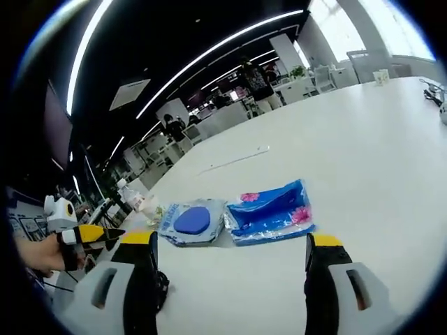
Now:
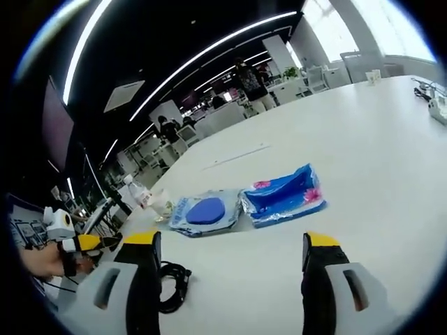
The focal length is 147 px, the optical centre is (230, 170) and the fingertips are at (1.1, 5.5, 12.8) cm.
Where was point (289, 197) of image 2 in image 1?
[275, 215]
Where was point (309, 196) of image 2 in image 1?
[298, 216]
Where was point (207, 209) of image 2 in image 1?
[193, 218]
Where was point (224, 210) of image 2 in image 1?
[209, 221]
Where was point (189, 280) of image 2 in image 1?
[168, 290]
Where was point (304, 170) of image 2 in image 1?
[293, 187]
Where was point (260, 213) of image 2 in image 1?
[243, 230]
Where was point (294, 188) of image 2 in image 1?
[281, 206]
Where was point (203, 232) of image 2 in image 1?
[186, 242]
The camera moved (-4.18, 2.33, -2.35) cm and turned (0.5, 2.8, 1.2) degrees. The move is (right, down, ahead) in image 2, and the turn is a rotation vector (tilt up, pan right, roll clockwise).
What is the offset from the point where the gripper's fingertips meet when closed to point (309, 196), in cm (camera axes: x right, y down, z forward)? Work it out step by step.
Same point in image 1: (298, 216)
Lens distortion: too large to triangulate
Depth ≈ 21.7 cm
Right of the camera ≈ 13.2 cm
Down from the camera ≈ 4.4 cm
From the fingertips = (right, down, depth) − fingertips = (13.2, 4.4, 21.7) − (1.1, 5.5, 12.8) = (12.1, -1.1, 8.9) cm
Between the fingers? no
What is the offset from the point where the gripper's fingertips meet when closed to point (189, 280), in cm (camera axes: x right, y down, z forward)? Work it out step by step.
Same point in image 1: (168, 290)
Lens distortion: too large to triangulate
Depth ≈ 19.3 cm
Right of the camera ≈ -7.0 cm
Down from the camera ≈ 19.1 cm
From the fingertips = (right, down, depth) − fingertips = (-7.0, 19.1, 19.3) − (1.1, 5.5, 12.8) = (-8.1, 13.6, 6.5) cm
Between the fingers? no
